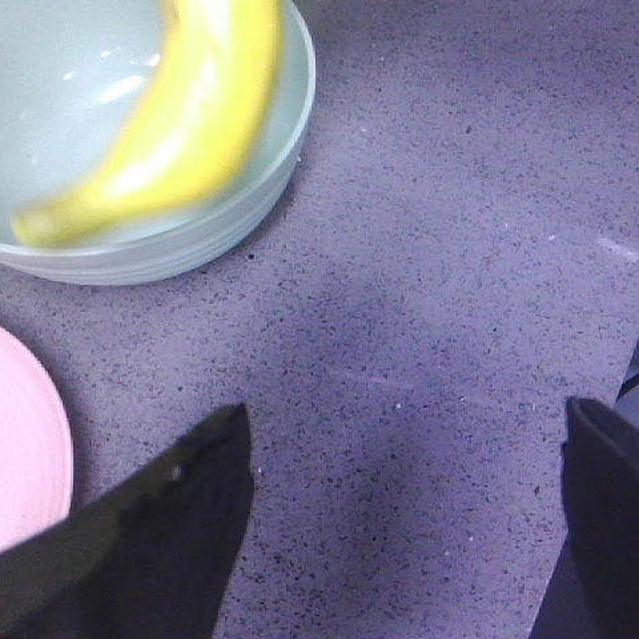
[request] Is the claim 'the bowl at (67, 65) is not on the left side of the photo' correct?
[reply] no
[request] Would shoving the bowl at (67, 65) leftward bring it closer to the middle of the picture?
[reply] no
